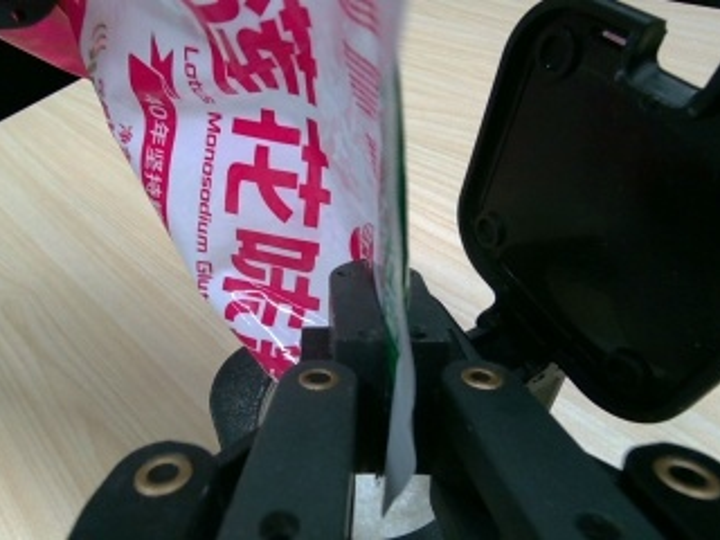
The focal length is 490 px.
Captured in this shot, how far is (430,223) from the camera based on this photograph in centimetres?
28.3

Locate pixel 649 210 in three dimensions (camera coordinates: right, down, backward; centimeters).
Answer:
(5.3, -1.1, -9.4)

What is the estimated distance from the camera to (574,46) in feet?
0.32

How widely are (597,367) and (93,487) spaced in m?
0.20

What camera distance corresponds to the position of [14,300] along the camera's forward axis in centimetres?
26.8

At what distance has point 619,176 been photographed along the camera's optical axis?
97mm

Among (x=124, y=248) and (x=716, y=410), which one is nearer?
(x=716, y=410)

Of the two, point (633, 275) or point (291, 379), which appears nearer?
point (291, 379)

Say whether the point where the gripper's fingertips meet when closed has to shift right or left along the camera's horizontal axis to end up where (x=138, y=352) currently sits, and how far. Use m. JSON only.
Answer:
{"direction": "left", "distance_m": 0.114}

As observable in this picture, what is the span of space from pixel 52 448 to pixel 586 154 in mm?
239

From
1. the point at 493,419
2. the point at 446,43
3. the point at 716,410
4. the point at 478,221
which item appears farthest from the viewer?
the point at 446,43

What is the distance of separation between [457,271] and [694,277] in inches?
6.72

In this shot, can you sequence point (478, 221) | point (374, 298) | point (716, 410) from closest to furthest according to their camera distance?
point (374, 298)
point (478, 221)
point (716, 410)

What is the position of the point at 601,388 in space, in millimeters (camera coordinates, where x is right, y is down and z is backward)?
(54, 27, -114)

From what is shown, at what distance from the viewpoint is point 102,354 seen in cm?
24.2

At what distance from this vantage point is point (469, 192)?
0.453 feet

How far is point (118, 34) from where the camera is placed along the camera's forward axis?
0.369ft

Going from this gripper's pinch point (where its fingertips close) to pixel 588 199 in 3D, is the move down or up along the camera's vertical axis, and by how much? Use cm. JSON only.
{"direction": "up", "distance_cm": 2.1}

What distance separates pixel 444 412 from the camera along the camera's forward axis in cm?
7.2

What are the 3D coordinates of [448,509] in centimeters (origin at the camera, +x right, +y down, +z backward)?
(1.3, 3.5, -7.3)

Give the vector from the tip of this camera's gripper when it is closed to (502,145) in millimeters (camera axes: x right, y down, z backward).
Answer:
(34, -38, -12)

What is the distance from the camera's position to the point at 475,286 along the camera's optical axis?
0.828 feet

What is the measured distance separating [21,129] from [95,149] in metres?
0.09

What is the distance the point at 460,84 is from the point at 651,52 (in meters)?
0.30

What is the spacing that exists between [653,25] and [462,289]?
175 millimetres

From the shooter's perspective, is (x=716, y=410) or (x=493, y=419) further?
(x=716, y=410)

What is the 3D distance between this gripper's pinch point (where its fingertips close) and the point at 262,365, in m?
0.04
